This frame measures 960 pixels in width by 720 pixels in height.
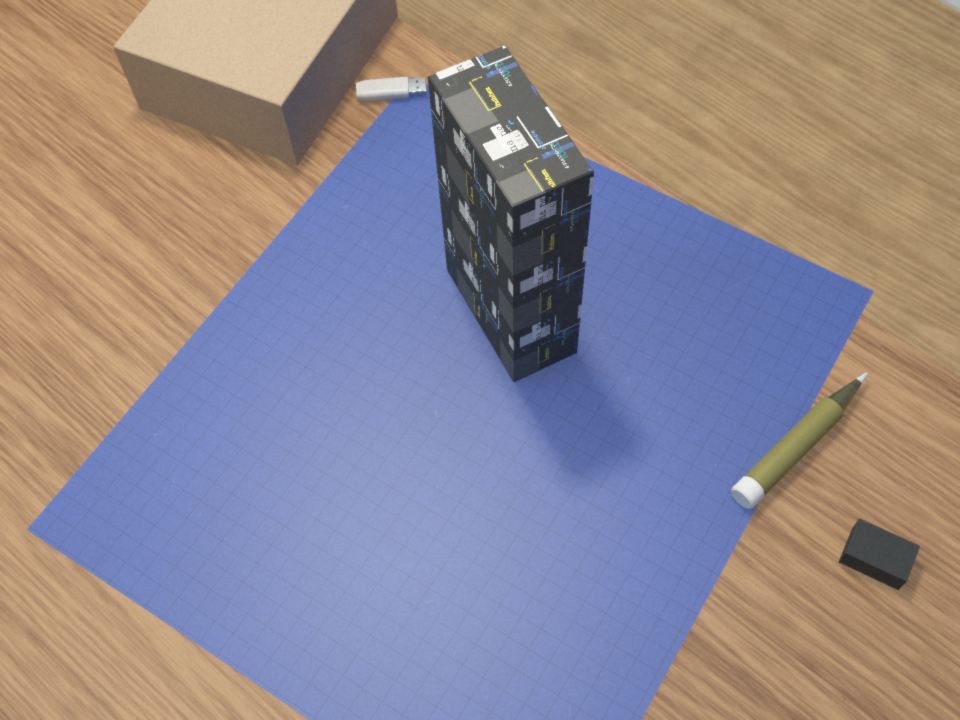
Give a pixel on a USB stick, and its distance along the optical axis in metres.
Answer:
(390, 89), 0.781 metres

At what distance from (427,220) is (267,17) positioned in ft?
0.562

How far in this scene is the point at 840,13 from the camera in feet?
5.437

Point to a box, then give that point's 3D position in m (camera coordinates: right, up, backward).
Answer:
(511, 209), at (0.015, 0.070, -0.527)

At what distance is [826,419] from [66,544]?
43.6cm

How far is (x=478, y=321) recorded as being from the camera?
0.696 m

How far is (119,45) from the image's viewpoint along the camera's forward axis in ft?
2.421

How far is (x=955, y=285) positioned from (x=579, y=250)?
100.5cm

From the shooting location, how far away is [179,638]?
61.1 centimetres

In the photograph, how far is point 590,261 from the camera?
2.360ft

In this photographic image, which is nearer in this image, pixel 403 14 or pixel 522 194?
pixel 522 194

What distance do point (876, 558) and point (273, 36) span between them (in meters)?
0.488

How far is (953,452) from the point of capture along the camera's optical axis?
25.58 inches

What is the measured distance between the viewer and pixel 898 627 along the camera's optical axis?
1.976 ft

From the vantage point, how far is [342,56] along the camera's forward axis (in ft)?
2.511

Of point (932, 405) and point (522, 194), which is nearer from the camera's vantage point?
point (522, 194)

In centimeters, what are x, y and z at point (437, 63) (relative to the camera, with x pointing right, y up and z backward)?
(-3.0, 21.1, -80.4)

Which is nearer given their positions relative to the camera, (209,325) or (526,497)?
(526,497)

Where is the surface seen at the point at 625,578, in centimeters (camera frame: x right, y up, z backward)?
(8.0, -11.9, -61.9)
